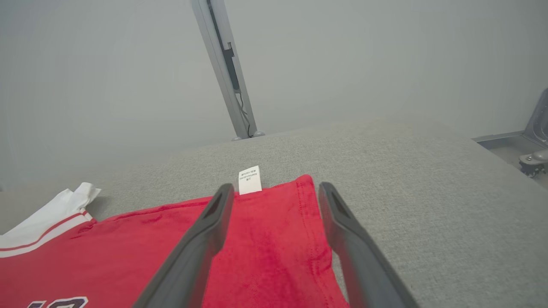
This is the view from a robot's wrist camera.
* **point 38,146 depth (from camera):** 67.8 centimetres
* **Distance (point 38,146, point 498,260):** 110.9 centimetres
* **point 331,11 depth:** 50.7 centimetres
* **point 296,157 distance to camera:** 29.7 centimetres
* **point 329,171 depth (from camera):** 26.0 centimetres
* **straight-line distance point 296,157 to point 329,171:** 5.6 centimetres
